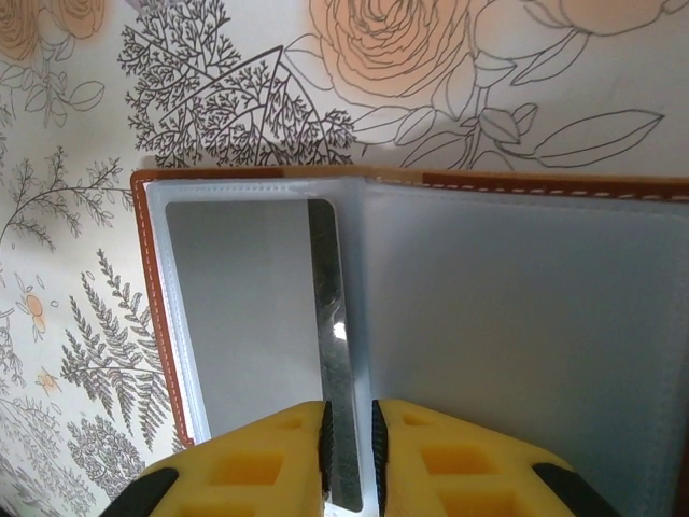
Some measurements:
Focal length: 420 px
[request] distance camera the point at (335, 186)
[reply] Roughly 3.5 inches from the viewpoint.
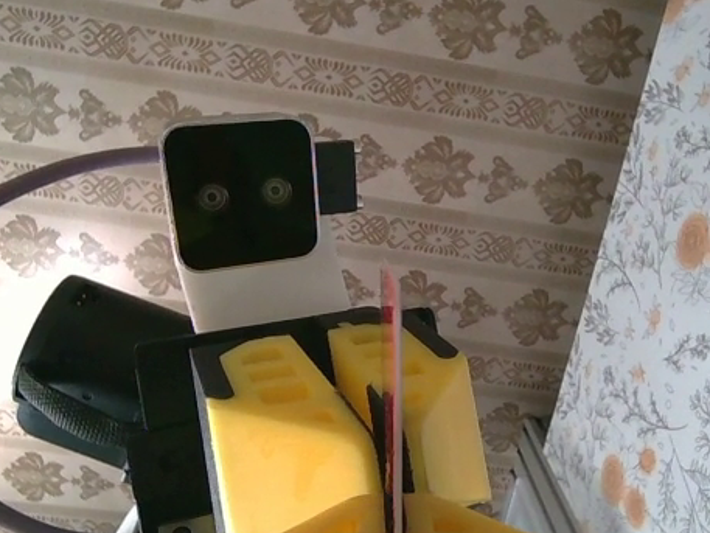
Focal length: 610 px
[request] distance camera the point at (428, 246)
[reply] Roughly 25.2 inches from the viewpoint.
